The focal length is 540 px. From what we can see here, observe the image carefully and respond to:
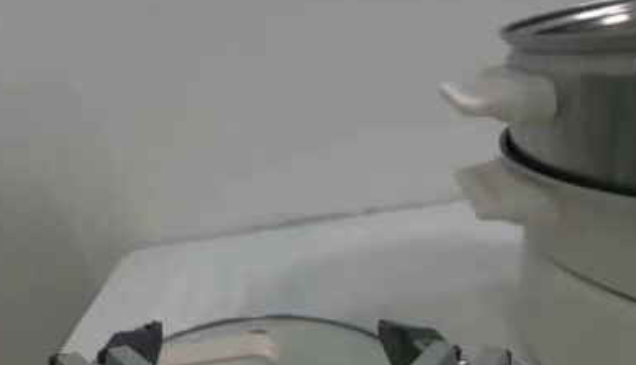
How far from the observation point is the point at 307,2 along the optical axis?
24.47 inches

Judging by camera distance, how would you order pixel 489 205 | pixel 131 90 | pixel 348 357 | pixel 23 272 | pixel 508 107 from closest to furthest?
pixel 508 107 → pixel 489 205 → pixel 348 357 → pixel 131 90 → pixel 23 272

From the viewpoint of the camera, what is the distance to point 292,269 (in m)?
0.57

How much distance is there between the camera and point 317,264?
1.893 ft

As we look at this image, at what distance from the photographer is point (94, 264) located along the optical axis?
691 mm

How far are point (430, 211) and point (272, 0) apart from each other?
0.31 metres

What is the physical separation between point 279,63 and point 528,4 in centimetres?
28.5

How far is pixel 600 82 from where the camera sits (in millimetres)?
260

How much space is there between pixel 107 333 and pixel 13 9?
0.39 metres

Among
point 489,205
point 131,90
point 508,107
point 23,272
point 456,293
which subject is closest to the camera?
point 508,107

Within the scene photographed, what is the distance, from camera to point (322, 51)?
63.9cm

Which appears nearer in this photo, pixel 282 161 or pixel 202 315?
pixel 202 315

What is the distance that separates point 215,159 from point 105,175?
0.14 metres

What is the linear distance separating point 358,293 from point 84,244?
389 mm

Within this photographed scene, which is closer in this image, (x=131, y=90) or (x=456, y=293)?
(x=456, y=293)

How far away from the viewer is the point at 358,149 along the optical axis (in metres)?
0.68

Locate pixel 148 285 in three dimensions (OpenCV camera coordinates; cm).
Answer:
(-18.9, 11.5, 57.6)

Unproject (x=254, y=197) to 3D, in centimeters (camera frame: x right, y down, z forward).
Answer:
(-8.2, 1.9, 68.4)

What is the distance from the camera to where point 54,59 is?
2.009ft

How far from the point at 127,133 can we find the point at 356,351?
399 millimetres

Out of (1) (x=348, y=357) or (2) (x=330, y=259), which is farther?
(2) (x=330, y=259)

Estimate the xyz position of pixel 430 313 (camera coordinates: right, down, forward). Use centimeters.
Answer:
(9.2, 11.0, 46.3)

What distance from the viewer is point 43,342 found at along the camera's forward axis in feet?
2.35
